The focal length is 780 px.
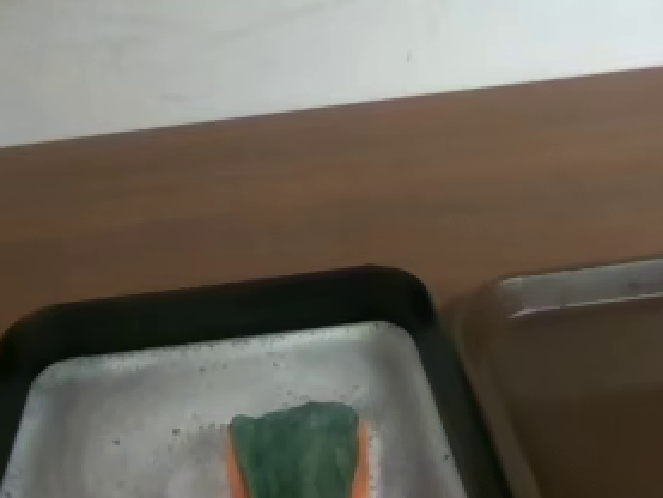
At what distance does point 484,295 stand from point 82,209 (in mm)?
279

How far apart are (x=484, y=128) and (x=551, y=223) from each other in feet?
0.449

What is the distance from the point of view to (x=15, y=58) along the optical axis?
573 millimetres

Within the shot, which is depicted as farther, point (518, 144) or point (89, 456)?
point (518, 144)

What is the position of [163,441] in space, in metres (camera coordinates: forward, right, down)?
(0.315, -0.068, 0.078)

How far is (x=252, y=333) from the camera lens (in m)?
0.366

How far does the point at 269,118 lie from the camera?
61.7 cm

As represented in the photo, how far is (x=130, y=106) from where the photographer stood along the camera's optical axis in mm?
605

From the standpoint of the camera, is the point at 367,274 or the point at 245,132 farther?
the point at 245,132

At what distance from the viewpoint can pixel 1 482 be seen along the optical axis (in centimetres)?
29.9

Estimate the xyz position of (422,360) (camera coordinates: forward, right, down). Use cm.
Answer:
(34.3, 3.9, 4.8)

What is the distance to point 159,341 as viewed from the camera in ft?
1.191

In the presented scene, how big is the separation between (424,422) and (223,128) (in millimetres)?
359

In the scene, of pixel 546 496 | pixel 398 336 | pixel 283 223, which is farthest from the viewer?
pixel 283 223

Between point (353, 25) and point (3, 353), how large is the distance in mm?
374

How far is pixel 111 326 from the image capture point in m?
0.358

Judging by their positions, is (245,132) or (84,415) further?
(245,132)

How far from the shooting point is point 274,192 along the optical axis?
0.516 m

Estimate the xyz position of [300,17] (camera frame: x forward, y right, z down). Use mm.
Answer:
(586, -24, -177)

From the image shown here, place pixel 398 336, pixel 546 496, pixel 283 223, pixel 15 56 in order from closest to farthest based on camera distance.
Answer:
pixel 546 496 < pixel 398 336 < pixel 283 223 < pixel 15 56

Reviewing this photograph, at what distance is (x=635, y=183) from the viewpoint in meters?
0.492

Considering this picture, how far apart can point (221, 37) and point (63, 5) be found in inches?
4.67

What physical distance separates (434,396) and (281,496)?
84 millimetres
